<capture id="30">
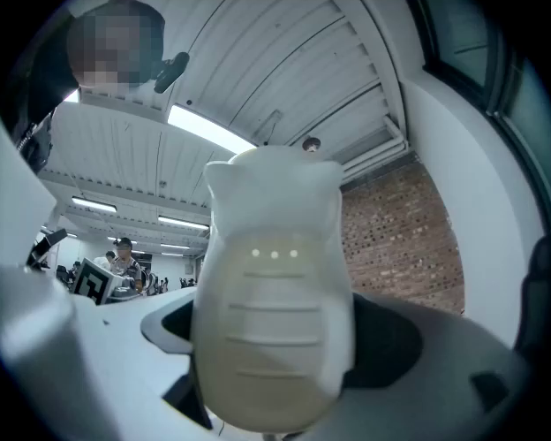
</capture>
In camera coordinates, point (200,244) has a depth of 4.9 m.
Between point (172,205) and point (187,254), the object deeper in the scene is point (187,254).
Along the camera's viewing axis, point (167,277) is 4.5 m out.
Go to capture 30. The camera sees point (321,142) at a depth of 1.7 m.
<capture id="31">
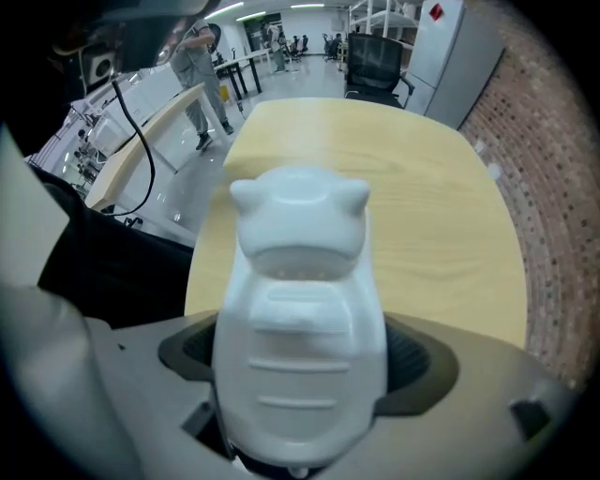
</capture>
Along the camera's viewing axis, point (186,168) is 1.3 m out.
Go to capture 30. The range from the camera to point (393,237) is 1.4 m.
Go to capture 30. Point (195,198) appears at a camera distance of 2.5 m.
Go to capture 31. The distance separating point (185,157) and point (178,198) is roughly 0.7 m.
